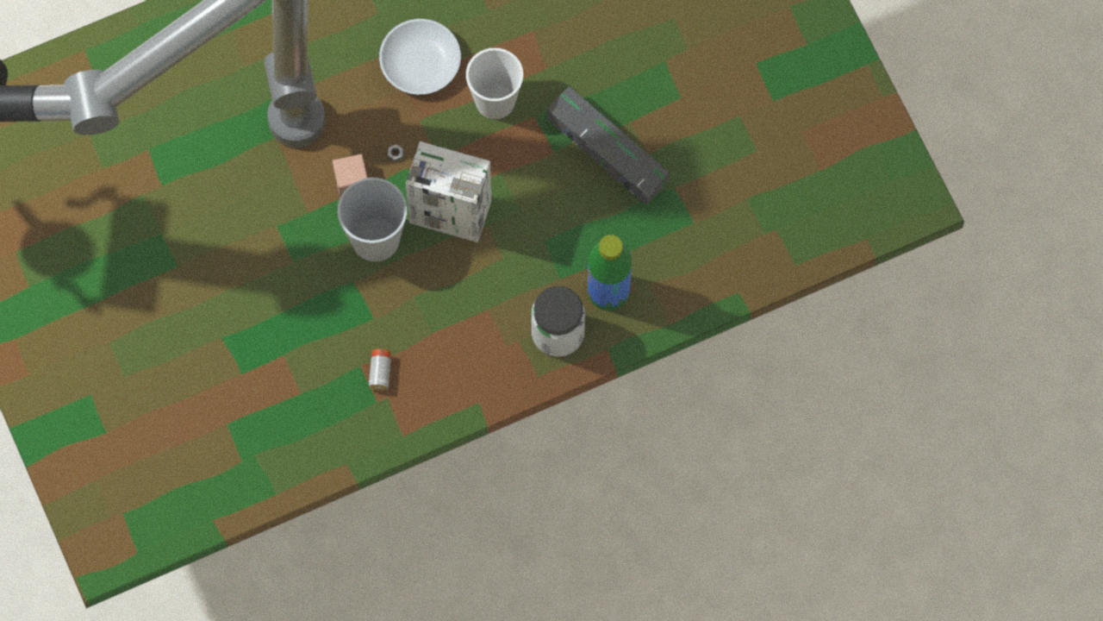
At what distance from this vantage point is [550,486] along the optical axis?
20.134 feet

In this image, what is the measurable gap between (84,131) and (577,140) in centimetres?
73.4

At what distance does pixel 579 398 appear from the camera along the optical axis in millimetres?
6182

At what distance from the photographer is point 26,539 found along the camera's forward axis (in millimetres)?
6109

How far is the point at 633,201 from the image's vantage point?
214.28 inches

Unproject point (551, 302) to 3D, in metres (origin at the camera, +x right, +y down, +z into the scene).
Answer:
(-0.001, -0.011, 5.291)

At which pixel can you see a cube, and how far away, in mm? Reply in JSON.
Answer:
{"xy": [348, 172], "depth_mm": 5412}

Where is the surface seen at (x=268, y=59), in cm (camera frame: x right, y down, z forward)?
(-37.3, -33.1, 531.9)

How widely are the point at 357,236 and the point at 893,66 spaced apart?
1.265 m

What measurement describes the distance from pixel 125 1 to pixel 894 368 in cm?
134.9

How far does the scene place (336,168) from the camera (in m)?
5.414

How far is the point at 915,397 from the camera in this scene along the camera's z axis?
618.4cm

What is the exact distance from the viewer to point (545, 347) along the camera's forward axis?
5.340 metres

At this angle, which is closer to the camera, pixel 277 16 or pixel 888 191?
pixel 277 16

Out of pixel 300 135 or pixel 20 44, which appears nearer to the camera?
pixel 300 135

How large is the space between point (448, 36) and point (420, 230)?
27.7 cm

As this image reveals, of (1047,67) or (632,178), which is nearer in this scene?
(632,178)

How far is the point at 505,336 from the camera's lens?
211.82 inches
